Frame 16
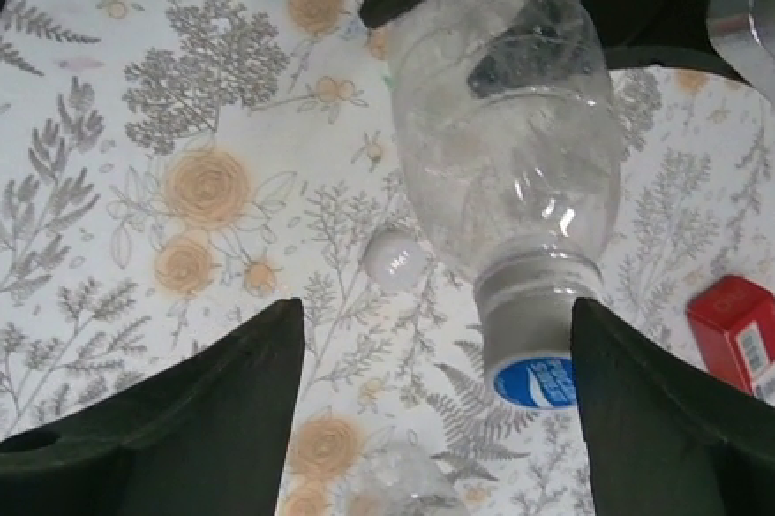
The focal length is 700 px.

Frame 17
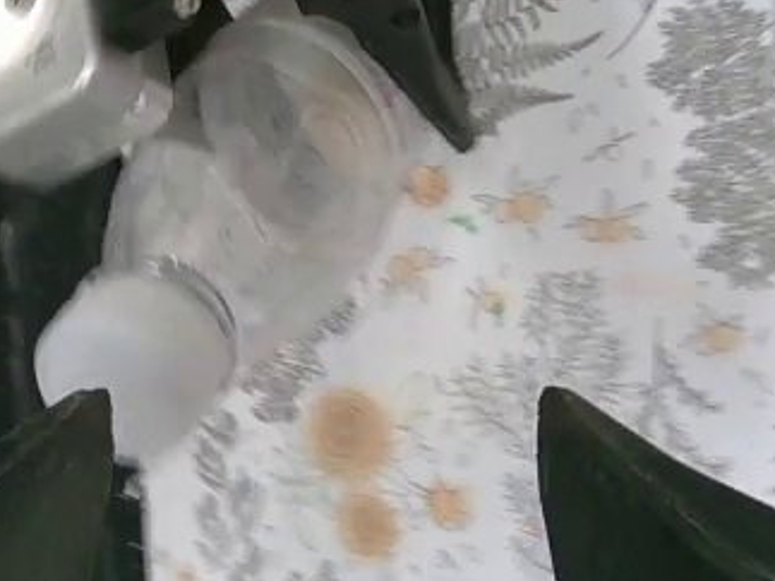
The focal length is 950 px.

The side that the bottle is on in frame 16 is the right.
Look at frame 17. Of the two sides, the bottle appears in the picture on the left.
